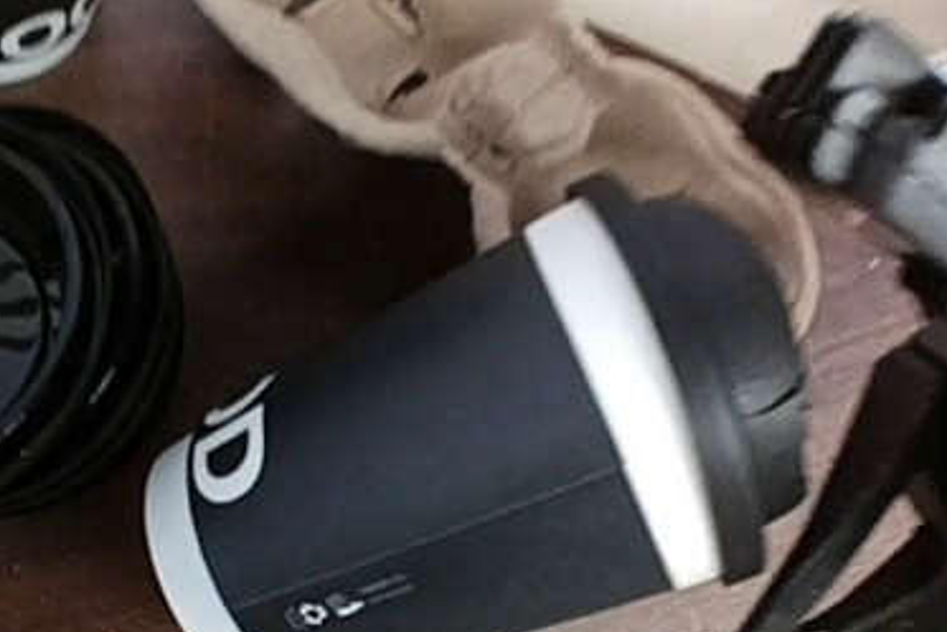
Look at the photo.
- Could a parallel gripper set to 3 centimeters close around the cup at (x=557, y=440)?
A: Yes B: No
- B
